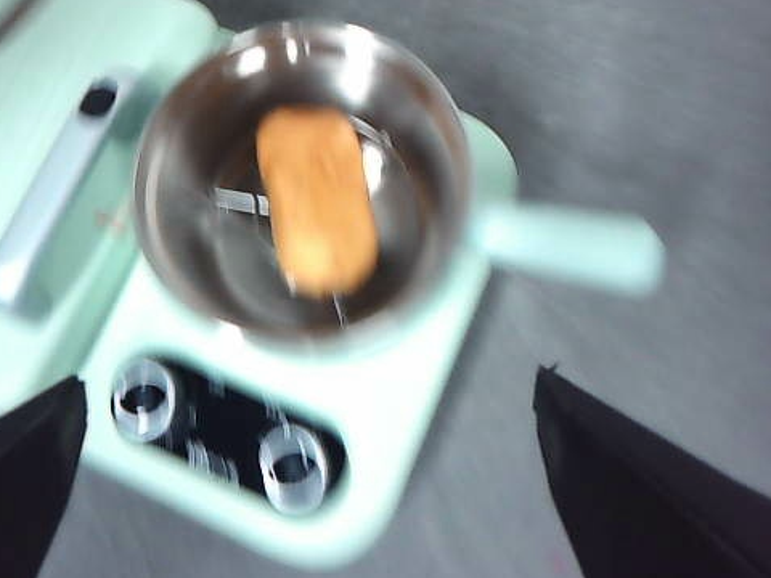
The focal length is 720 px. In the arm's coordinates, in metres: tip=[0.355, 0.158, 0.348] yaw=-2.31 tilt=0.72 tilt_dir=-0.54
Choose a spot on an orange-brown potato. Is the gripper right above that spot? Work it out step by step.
Orange-brown potato: pixel (309, 150)
Going straight down, the gripper lands at: (398, 450)
Offset right in the picture ≈ -0.030 m
Offset up in the picture ≈ 0.125 m
Picture right, in the arm's axes = (cos(yaw), sin(yaw)) = (cos(-2.31), sin(-2.31)) = (-0.674, -0.739)
Picture up, in the arm's axes = (-sin(yaw), cos(yaw)) = (0.739, -0.674)
Move = offset right × picture right + offset up × picture up = -0.030 × (-0.674, -0.739) + 0.125 × (0.739, -0.674) = (0.113, -0.062) m
Target = tip + move = (0.355, 0.158) + (0.113, -0.062) = (0.468, 0.096) m
Distance to move = √(0.113² + (-0.062)²) = 0.129 m
Lined up (within 0.02 m)? 0.129 ≥ 0.02, so no
